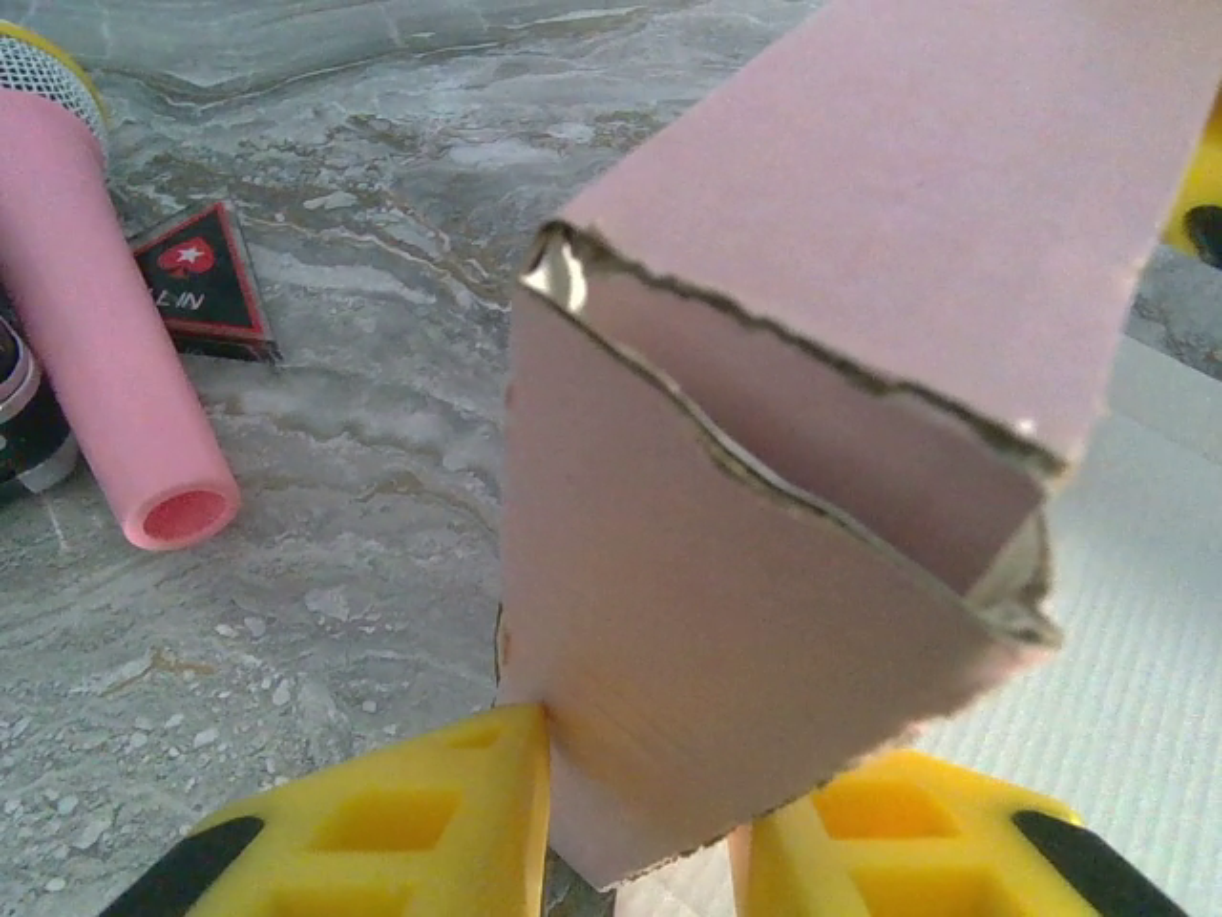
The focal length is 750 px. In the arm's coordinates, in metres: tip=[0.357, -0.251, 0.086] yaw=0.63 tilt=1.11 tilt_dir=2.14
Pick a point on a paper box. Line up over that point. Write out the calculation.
Paper box: at (764, 575)
Where the gripper would land: (630, 741)
Offset right in the image ~ 0.002 m
Offset up in the image ~ -0.006 m (measured in the arm's xy plane; from this camera angle, the point appears above the landing spot)
Image right, in the arm's axes = (cos(yaw), sin(yaw)) = (cos(0.63), sin(0.63)) = (0.808, 0.589)
Image up, in the arm's axes = (-sin(yaw), cos(yaw)) = (-0.589, 0.808)
Move = offset right * image right + offset up * image up = 0.002 * (0.808, 0.589) + (-0.006) * (-0.589, 0.808) = (0.005, -0.004) m
Target = tip + move = (0.357, -0.251) + (0.005, -0.004) = (0.362, -0.255) m
Length of the move = sqrt(0.005**2 + (-0.004)**2) = 0.006 m
Lined up already (within 0.02 m)? 0.006 < 0.02, so yes
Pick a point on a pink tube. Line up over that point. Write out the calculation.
Pink tube: at (105, 325)
Where the gripper would land: (630, 741)
Offset right in the image ~ -0.112 m
Offset up in the image ~ 0.091 m
Image right, in the arm's axes = (cos(yaw), sin(yaw)) = (cos(0.63), sin(0.63)) = (0.808, 0.589)
Image up, in the arm's axes = (-sin(yaw), cos(yaw)) = (-0.589, 0.808)
Move = offset right * image right + offset up * image up = -0.112 * (0.808, 0.589) + 0.091 * (-0.589, 0.808) = (-0.144, 0.008) m
Target = tip + move = (0.357, -0.251) + (-0.144, 0.008) = (0.213, -0.243) m
Length of the move = sqrt((-0.144)**2 + 0.008**2) = 0.144 m
Lined up already (within 0.02 m)? 0.144 >= 0.02, so no
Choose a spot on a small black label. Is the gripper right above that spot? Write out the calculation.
Small black label: at (193, 277)
Where the gripper would land: (630, 741)
Offset right in the image ~ -0.117 m
Offset up in the image ~ 0.137 m
Image right, in the arm's axes = (cos(yaw), sin(yaw)) = (cos(0.63), sin(0.63)) = (0.808, 0.589)
Image up, in the arm's axes = (-sin(yaw), cos(yaw)) = (-0.589, 0.808)
Move = offset right * image right + offset up * image up = -0.117 * (0.808, 0.589) + 0.137 * (-0.589, 0.808) = (-0.175, 0.042) m
Target = tip + move = (0.357, -0.251) + (-0.175, 0.042) = (0.182, -0.209) m
Length of the move = sqrt((-0.175)**2 + 0.042**2) = 0.180 m
Lined up (within 0.02 m)? 0.180 >= 0.02, so no
